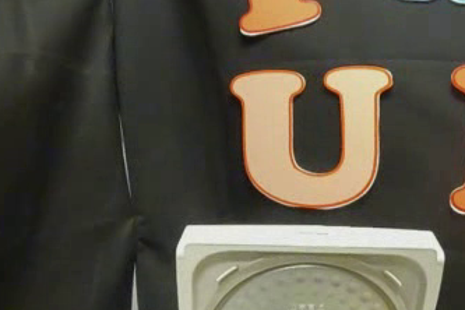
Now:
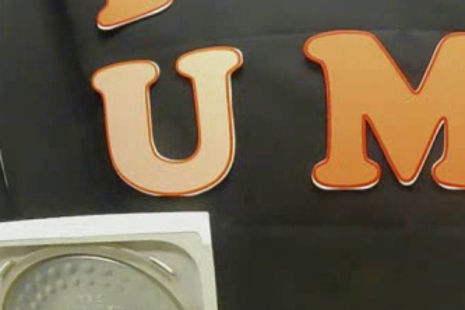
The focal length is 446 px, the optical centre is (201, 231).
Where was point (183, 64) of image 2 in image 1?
[331, 80]
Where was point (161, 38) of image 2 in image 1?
[305, 51]
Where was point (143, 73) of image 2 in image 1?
[287, 84]
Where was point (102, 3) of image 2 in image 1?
[245, 9]
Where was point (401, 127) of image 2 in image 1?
out of view
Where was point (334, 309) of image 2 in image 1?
out of view
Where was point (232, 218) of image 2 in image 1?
hidden
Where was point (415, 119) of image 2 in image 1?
out of view
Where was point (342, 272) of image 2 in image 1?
out of view
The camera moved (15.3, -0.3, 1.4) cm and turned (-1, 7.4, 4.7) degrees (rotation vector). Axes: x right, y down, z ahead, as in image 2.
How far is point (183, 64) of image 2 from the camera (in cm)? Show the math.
Same point in image 1: (331, 80)
Lens distortion: too large to triangulate
Estimated depth ≈ 80.3 cm
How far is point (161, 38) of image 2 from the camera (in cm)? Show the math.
Same point in image 1: (305, 51)
Lens distortion: too large to triangulate
Estimated depth ≈ 81.3 cm
